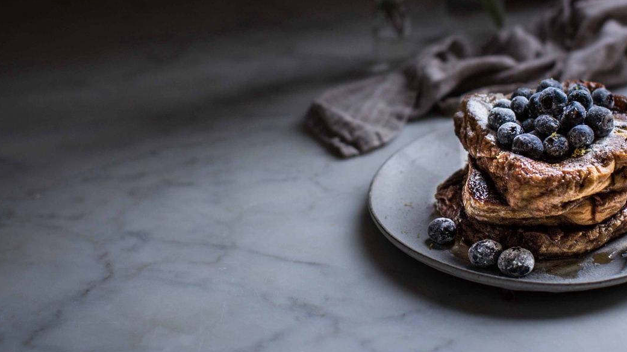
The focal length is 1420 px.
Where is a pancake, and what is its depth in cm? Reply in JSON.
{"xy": [545, 234], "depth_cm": 90.0}
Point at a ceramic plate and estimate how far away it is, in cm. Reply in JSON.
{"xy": [570, 274], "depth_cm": 88.7}
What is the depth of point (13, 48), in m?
1.328
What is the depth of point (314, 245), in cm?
96.8
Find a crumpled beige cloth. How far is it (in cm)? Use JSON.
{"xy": [568, 29], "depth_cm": 123.9}
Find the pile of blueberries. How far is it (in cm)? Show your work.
Position in the image: (552, 120)
Edge pixels: (489, 127), (611, 112)
Apparent span = √((611 − 489)² + (127 − 112)²) = 123 px
Real span ≈ 8.1 cm
Depth = focal length × real span / apparent span = 1420 × 8.1 / 123 = 93.5 cm
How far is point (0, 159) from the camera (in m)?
1.112
